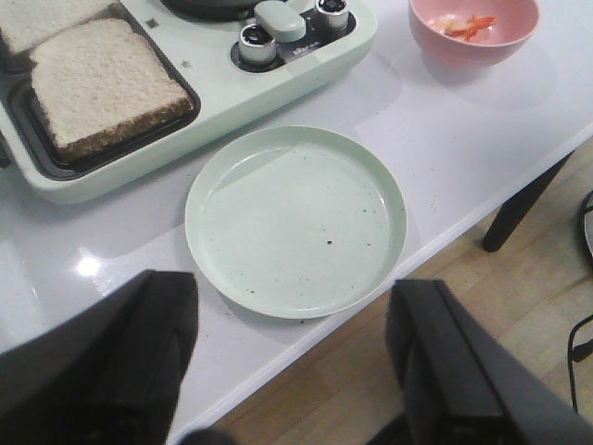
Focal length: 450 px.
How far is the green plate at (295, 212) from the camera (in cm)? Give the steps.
Real span ≈ 18.3 cm
Edges: (185, 222), (406, 222)
Span in pixels = 406 - 185 = 221 px
Depth = focal length · real span / span in pixels = 450 · 18.3 / 221 = 37.3 cm
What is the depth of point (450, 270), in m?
1.209
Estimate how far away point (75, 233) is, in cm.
38.6
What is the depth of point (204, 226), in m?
0.386
